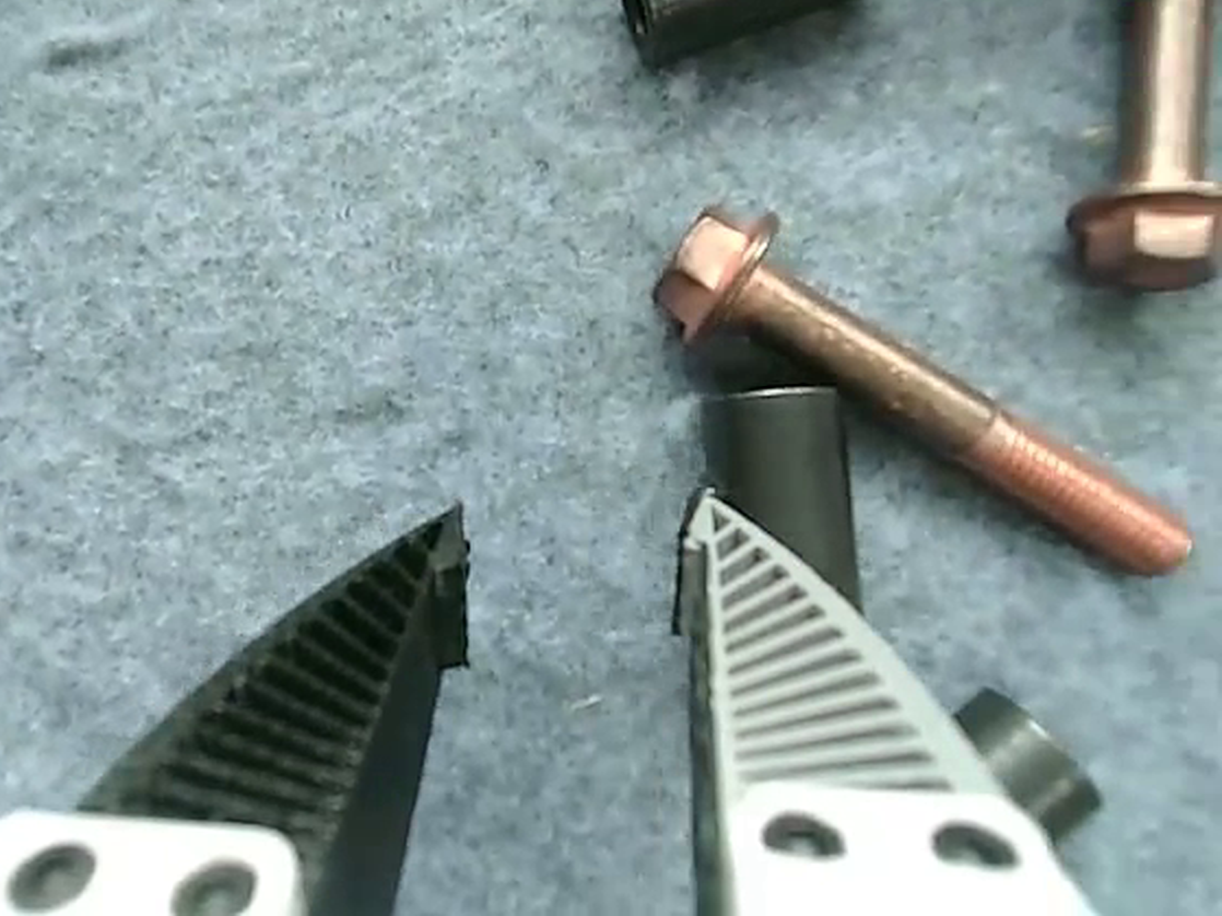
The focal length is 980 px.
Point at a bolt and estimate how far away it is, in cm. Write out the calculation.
Location: (906, 401)
Edge pixels: (678, 251), (1162, 505)
Span in the image = sqrt((1162 - 678)^2 + (505 - 251)^2) = 547 px
Actual span: about 6.9 cm
Distance = focal length * actual span / span in the image = 980 * 6.9 / 547 = 12.4 cm
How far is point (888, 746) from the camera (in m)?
0.09
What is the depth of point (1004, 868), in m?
0.07
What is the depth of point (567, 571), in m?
0.14
